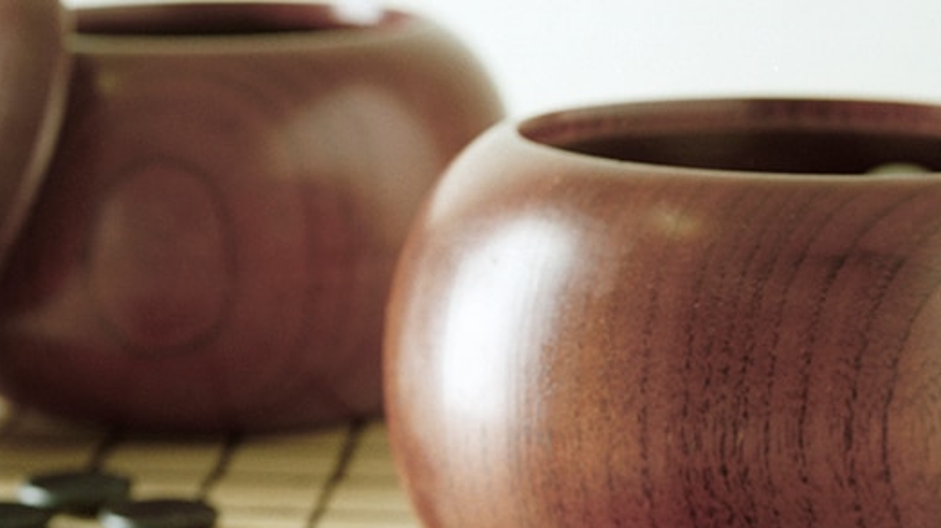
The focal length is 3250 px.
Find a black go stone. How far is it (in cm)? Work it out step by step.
Position in the image: (159, 521)
Opposite edges: (98, 516), (217, 521)
Span in the image = √((217 − 98)² + (521 − 516)²) = 119 px
Actual span ≈ 2.1 cm
Distance from the camera = focal length × actual span ÷ span in the image = 3250 × 2.1 ÷ 119 = 57.4 cm
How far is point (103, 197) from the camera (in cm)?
62.4
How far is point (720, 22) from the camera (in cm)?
74.4
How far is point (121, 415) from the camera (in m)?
0.645
